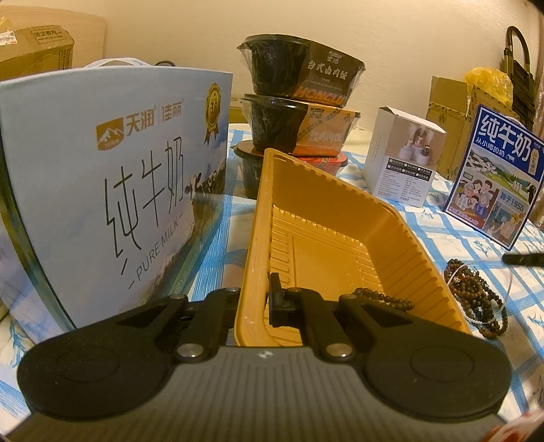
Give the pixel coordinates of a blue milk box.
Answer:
[496, 177]

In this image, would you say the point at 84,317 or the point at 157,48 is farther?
the point at 157,48

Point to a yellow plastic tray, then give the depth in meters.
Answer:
(340,218), 0.341 meters

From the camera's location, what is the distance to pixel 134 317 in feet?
0.223

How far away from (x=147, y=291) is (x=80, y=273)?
6.9 centimetres

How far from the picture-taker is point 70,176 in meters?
0.070

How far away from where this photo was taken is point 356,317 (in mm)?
75

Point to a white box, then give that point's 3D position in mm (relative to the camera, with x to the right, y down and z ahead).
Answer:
[405, 156], at (290, -121, 456)

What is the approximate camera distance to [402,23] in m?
0.905

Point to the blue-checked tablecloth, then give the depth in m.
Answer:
[442, 238], 0.394 m

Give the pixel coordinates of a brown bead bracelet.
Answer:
(384, 299)

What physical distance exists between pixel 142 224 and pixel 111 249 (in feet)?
0.102

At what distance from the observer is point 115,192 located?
100 millimetres

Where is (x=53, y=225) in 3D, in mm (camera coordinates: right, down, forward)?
(-72, 3, 64)

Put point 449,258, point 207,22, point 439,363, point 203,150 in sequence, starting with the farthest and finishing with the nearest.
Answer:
point 207,22
point 449,258
point 203,150
point 439,363

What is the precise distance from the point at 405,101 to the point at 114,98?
147.5 centimetres

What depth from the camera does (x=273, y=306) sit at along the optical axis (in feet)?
0.324

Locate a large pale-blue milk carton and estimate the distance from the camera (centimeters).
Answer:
(112, 190), 9.8 centimeters

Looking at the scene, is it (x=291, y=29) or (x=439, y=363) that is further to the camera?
(x=291, y=29)

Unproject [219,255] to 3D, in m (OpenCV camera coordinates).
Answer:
(-0.054, 0.047, 0.292)

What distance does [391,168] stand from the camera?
47.5 cm

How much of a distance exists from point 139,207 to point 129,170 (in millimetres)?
24

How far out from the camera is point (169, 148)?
0.489ft
